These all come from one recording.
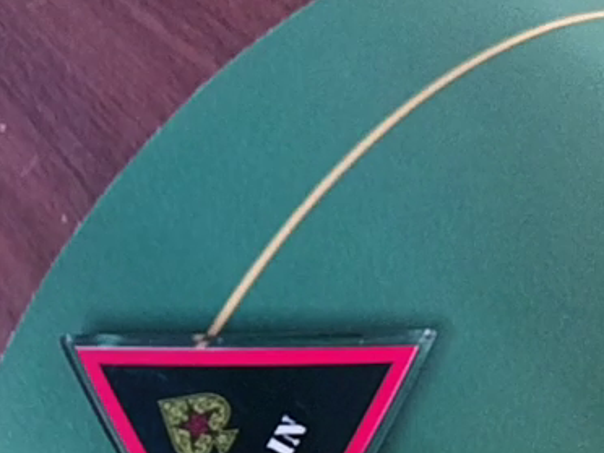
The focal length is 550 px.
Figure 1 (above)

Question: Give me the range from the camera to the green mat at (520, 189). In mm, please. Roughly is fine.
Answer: 117 millimetres

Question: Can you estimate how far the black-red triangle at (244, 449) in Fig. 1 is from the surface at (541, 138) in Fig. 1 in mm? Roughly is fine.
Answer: 95 millimetres

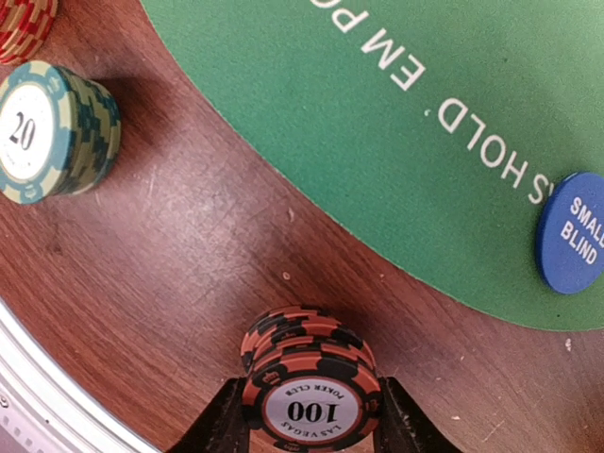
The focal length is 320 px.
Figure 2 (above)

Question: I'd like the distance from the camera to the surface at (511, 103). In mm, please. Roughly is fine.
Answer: 85 millimetres

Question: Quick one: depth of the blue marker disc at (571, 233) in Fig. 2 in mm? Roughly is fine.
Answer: 90 millimetres

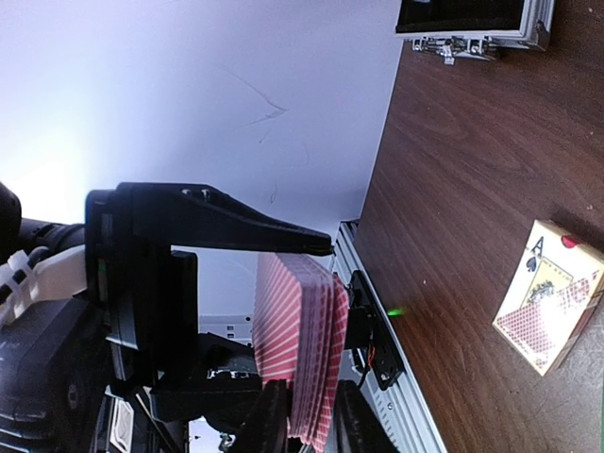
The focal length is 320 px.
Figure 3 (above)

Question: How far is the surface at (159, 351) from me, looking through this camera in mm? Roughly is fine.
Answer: 140 millimetres

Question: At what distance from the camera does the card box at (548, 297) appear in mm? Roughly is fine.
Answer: 168 millimetres

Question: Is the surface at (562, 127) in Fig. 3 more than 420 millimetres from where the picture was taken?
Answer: no

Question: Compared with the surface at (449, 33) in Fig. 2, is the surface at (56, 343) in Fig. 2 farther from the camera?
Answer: yes

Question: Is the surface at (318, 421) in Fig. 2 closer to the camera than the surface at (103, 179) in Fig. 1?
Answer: yes

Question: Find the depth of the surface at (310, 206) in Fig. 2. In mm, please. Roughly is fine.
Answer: 95 millimetres

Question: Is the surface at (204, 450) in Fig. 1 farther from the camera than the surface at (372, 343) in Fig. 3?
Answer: no

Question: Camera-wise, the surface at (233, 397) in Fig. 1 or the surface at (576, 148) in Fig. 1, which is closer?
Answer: the surface at (233, 397) in Fig. 1

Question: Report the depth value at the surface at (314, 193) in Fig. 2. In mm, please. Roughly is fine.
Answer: 92 millimetres

